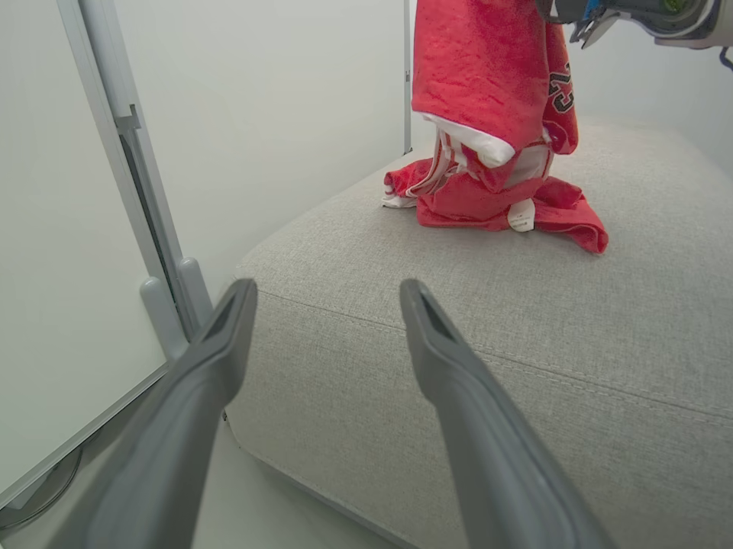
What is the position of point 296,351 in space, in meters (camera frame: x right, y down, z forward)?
(-0.061, 0.068, 0.327)

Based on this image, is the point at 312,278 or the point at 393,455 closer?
the point at 393,455

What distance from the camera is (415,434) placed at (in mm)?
285

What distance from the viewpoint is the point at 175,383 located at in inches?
2.76

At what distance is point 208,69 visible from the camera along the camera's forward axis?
23.68 inches

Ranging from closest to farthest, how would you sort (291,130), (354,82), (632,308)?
(632,308), (291,130), (354,82)

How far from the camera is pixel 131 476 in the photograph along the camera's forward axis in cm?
5.5

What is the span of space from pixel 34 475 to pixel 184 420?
2.093ft

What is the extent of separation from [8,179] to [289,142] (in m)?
0.533

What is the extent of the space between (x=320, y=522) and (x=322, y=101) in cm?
87.2

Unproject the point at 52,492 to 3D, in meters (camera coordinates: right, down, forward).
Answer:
(-0.467, 0.329, 0.511)

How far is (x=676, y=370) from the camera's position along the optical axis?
0.227 metres

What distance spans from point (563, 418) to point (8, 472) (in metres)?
0.644

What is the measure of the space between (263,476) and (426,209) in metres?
0.449

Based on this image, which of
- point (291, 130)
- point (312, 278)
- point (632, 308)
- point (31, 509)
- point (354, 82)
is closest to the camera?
point (632, 308)

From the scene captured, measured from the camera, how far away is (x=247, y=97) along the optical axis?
0.693m

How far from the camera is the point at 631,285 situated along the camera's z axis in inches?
10.83

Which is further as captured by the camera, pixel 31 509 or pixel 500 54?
pixel 31 509

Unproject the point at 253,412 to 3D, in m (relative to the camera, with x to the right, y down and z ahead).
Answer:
(-0.120, 0.147, 0.392)

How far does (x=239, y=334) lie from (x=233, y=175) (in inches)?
27.08

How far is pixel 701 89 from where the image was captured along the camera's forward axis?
873 mm

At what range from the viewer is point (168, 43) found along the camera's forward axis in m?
0.531
